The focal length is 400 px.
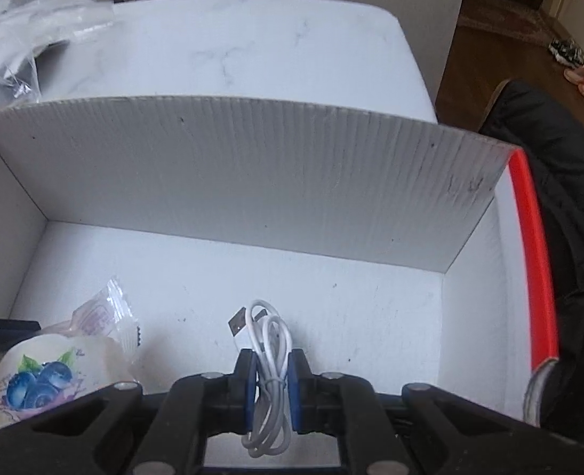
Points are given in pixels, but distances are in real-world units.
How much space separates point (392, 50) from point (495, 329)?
0.324 meters

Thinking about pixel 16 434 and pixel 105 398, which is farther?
pixel 105 398

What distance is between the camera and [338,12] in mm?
412

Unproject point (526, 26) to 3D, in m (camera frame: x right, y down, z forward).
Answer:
(1.505, -1.371, 1.962)

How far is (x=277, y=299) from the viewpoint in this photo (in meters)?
0.222

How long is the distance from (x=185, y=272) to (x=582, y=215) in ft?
0.908

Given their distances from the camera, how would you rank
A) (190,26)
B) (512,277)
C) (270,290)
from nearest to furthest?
1. (512,277)
2. (270,290)
3. (190,26)

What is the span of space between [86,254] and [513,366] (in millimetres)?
247

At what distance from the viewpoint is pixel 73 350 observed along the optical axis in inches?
5.46

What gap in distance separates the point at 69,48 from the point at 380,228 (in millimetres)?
433

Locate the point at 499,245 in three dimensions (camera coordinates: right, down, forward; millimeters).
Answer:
(85, 2, 148)

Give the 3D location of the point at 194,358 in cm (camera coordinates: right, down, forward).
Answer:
(-5.2, 6.5, 20.4)

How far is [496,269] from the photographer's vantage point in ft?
0.484

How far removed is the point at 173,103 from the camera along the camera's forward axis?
15.8cm

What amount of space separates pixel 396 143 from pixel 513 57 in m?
2.202

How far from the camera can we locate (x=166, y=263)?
0.235m

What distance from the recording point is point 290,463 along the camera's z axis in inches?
6.55

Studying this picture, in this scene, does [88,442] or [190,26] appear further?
[190,26]

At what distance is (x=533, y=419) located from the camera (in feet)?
0.312

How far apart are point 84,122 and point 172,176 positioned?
55 millimetres

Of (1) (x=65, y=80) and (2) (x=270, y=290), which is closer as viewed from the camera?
(2) (x=270, y=290)

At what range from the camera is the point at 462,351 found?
0.554 ft

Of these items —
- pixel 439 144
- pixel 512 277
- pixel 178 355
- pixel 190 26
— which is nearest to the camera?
pixel 512 277
